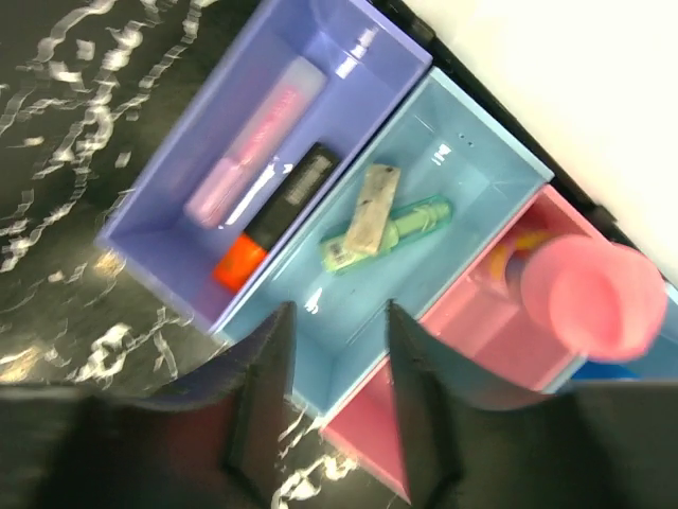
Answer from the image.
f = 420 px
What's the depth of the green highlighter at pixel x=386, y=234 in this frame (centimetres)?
The green highlighter at pixel x=386, y=234 sits about 25.8 centimetres away.

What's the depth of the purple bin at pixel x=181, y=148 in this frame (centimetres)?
The purple bin at pixel x=181, y=148 sits about 21.1 centimetres away.

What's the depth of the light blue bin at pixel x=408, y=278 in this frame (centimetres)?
The light blue bin at pixel x=408, y=278 sits about 27.0 centimetres away.

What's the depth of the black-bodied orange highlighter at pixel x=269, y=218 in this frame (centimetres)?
The black-bodied orange highlighter at pixel x=269, y=218 sits about 25.2 centimetres away.

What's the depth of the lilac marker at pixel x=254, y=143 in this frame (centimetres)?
The lilac marker at pixel x=254, y=143 sits about 24.9 centimetres away.

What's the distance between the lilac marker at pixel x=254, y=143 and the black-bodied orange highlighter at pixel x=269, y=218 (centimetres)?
Around 4.6 centimetres, point to point.

